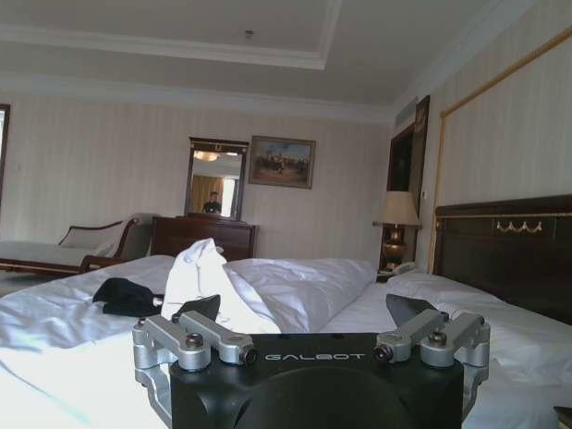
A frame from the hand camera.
Which is at less depth: the point at [434, 250] or the point at [124, 30]?
point at [434, 250]

Along the viewing direction, how far away is the point at [147, 210], in meters?
4.5

From where this photo was taken, how far away is the point at [316, 87], in meters?
4.1

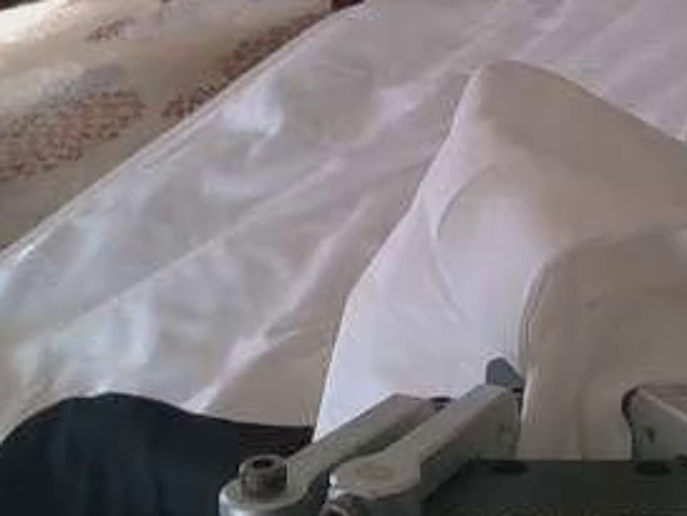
Which is at less depth: the point at [305, 11] or the point at [111, 338]?
point at [111, 338]

Along the viewing direction, how far away is the point at [129, 21], in meters?
3.8

From where this photo was taken, how far away is the point at [144, 94], in meters?
3.1

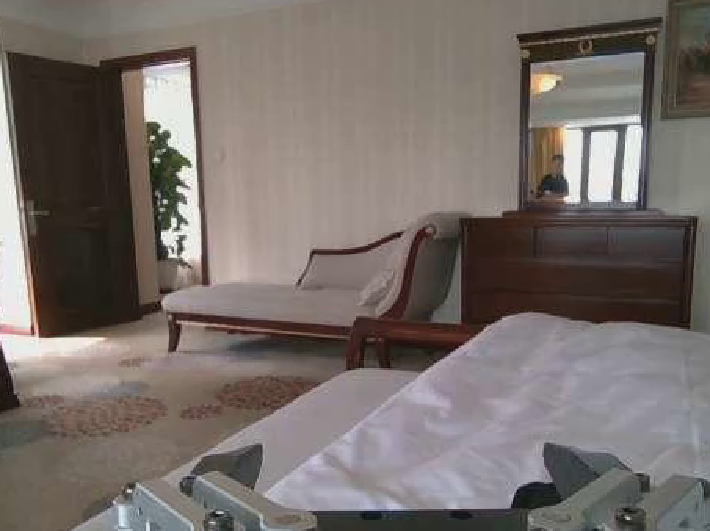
Which is at less depth: the point at [30, 110] or the point at [314, 415]?
point at [314, 415]

Along the viewing direction, how far away is the point at [30, 346], in meters?
4.1

From where this photo was taken, how far away is the point at [315, 174], in meters?
4.2

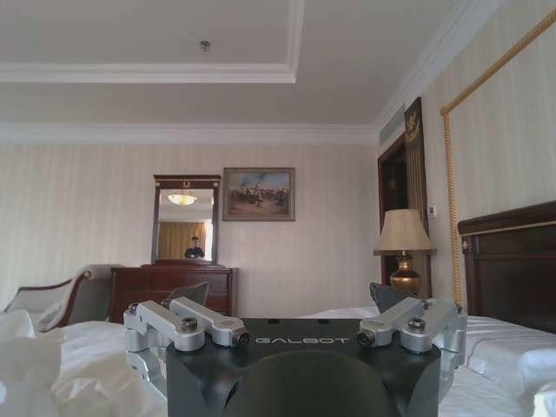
Which is at less depth: the point at [416, 115] or the point at [321, 226]?
point at [416, 115]

Along the viewing direction, how far away is the point at [473, 240], in meters?
1.8

From where this photo was taken, how far away is the point at [244, 145], in meters?
3.8

